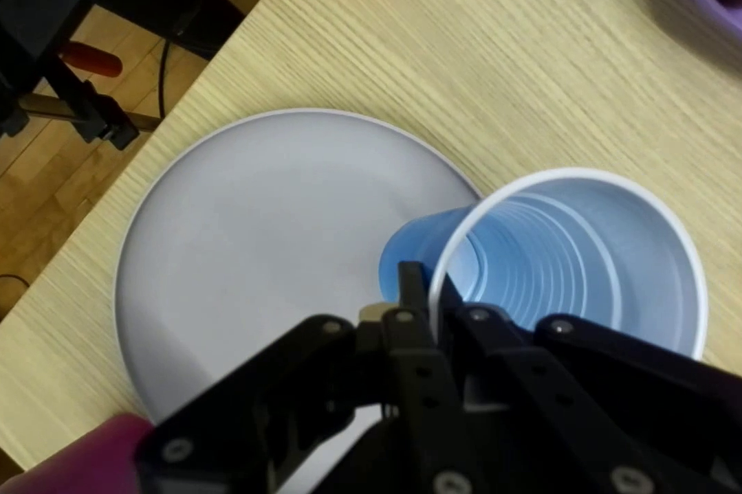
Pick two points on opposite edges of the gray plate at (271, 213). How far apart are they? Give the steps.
Physical size ≈ 24.1 cm
Opposite edges: (115, 314), (433, 149)
Size in the image = √((433 − 115)² + (314 − 149)²) = 358 px
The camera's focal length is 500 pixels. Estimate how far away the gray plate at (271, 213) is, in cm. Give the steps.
Depth = focal length × physical size / size in the image = 500 × 24.1 / 358 = 33.7 cm
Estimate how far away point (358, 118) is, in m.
0.304
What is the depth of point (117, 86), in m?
1.209
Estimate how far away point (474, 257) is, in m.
0.264
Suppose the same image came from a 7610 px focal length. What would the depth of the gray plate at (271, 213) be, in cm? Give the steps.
Depth = focal length × physical size / size in the image = 7610 × 24.1 / 358 = 512.3 cm
